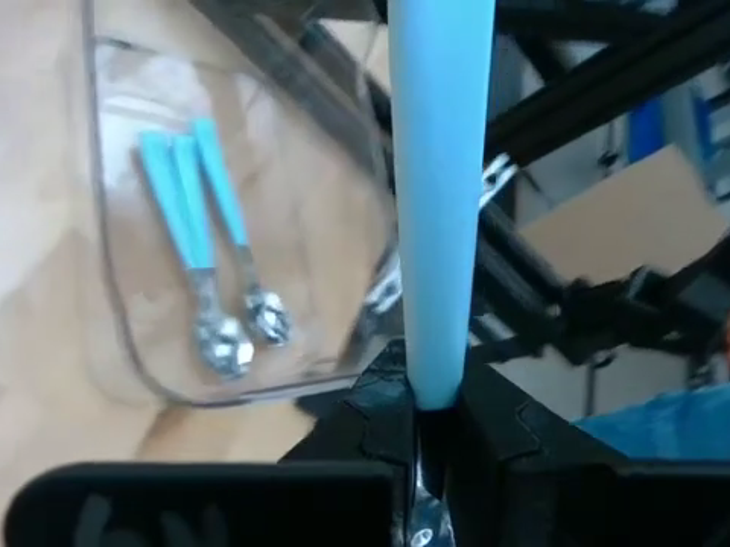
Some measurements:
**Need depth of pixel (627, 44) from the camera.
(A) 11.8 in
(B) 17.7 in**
A

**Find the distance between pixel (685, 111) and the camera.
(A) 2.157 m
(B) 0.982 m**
A

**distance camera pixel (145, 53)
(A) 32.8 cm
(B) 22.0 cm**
A

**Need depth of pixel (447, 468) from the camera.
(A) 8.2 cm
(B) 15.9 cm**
A

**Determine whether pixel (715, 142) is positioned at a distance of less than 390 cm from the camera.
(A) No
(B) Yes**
B

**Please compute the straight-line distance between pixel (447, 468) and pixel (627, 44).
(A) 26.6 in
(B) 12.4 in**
B

